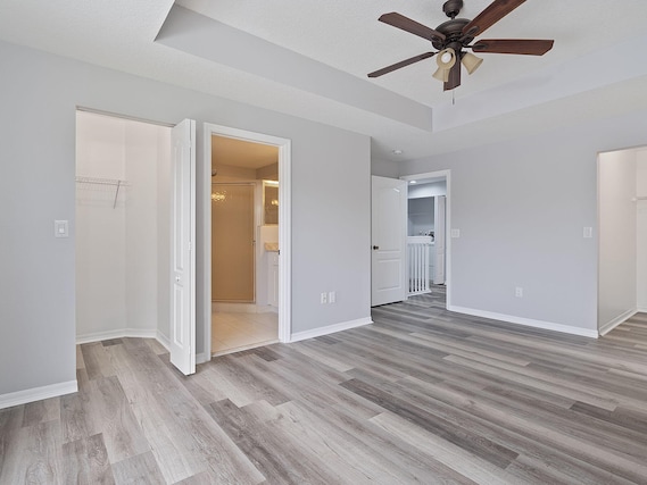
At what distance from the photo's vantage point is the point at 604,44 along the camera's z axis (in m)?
2.83

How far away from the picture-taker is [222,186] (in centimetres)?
540

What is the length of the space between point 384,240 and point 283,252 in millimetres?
2443

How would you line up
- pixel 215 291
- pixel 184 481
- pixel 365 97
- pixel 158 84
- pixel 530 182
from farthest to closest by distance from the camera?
pixel 215 291
pixel 530 182
pixel 365 97
pixel 158 84
pixel 184 481

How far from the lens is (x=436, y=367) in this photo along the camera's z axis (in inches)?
118

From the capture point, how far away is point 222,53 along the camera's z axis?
8.35 ft

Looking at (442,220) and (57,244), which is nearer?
(57,244)

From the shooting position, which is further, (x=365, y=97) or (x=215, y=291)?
(x=215, y=291)

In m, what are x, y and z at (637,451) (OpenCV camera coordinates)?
(1.66, 1.11, 1.84)

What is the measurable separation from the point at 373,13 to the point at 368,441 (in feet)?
9.10

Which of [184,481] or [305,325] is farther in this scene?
[305,325]

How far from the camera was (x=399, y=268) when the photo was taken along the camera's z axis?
5.88 meters

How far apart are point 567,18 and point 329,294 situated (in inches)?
126

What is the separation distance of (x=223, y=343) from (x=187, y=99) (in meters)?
2.42

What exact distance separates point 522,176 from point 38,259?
510 centimetres

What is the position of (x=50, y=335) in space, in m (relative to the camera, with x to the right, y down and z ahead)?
(-1.94, 0.66, 2.42)

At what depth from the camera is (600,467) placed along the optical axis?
5.61ft

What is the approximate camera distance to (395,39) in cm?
273

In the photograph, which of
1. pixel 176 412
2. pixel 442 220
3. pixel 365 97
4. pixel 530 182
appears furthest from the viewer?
pixel 442 220

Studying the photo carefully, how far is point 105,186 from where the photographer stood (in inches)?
149

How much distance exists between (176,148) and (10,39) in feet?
3.89

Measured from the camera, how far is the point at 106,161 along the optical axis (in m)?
3.77

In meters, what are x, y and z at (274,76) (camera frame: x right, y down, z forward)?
(-0.40, -1.37, 2.83)
